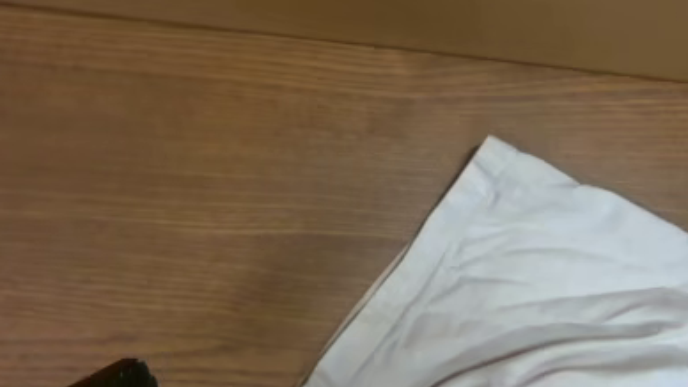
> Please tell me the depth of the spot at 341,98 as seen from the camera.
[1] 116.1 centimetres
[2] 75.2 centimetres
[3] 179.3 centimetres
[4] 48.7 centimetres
[4] 48.7 centimetres
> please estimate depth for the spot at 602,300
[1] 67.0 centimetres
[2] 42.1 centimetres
[2] 42.1 centimetres
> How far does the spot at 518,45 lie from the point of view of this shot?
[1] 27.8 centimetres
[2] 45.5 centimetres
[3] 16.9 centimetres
[2] 45.5 centimetres
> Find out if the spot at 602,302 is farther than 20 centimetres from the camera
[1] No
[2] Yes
[2] Yes
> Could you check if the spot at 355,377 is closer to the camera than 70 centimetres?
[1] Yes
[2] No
[1] Yes
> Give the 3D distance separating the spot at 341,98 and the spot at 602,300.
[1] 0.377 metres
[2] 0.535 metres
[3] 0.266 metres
[3] 0.266 metres
